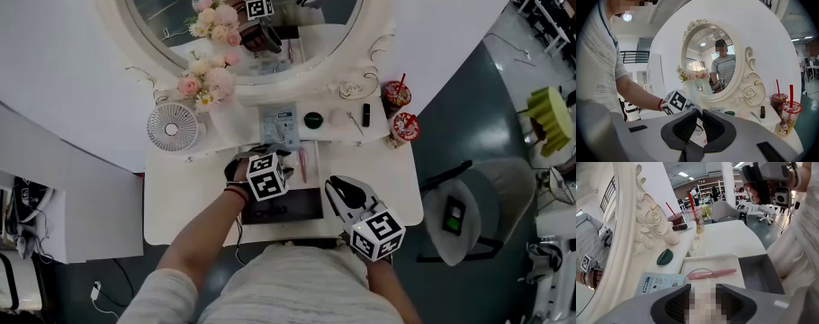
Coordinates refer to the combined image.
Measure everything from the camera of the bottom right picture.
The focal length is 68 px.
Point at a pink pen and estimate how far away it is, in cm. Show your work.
Location: (710, 273)
Edges: (688, 276), (735, 272)
Size in the image = sqrt((735 - 688)^2 + (276 - 272)^2) = 47 px
Actual size ≈ 10.5 cm
Depth = focal length * actual size / size in the image = 68 * 10.5 / 47 = 15.2 cm
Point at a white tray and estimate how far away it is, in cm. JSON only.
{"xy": [694, 265], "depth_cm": 17.3}
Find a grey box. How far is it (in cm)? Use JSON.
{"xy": [763, 273], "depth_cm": 16.2}
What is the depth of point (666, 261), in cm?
17.3
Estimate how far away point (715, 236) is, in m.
0.35
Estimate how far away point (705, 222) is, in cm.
255.2
